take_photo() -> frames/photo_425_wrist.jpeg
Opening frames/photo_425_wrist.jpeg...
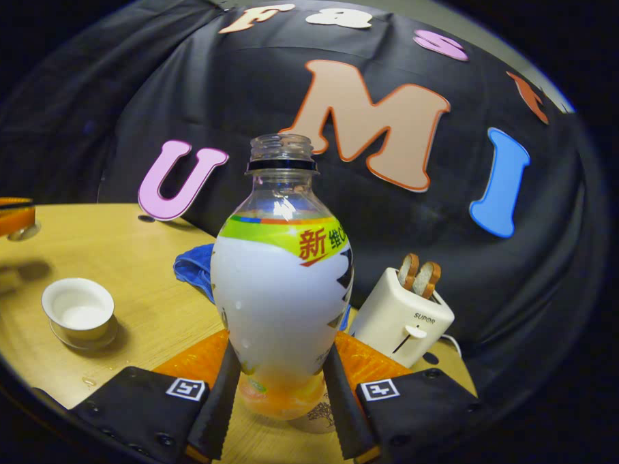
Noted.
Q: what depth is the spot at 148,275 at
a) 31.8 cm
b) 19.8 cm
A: a
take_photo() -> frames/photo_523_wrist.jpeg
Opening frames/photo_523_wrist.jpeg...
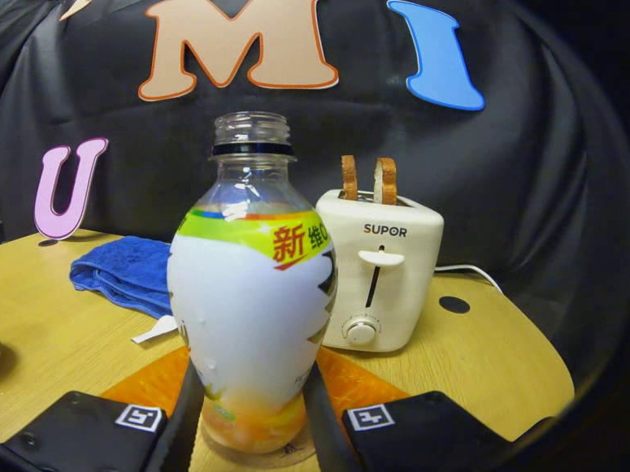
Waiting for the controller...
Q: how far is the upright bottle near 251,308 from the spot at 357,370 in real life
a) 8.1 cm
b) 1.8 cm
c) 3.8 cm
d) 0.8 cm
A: a
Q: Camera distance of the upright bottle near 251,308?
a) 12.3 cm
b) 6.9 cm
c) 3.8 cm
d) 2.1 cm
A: b
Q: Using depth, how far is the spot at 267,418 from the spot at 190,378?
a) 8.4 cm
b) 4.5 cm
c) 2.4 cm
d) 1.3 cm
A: b
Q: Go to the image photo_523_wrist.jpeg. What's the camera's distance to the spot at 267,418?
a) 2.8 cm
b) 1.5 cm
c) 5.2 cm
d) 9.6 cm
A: d
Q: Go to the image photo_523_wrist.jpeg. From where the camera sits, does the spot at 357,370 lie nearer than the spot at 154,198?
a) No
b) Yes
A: b
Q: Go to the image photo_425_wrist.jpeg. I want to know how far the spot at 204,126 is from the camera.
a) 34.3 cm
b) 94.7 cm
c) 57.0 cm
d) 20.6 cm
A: c
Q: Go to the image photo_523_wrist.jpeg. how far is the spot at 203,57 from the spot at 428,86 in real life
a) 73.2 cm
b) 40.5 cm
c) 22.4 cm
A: b
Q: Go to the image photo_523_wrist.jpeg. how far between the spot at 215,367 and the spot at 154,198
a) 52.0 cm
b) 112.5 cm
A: a
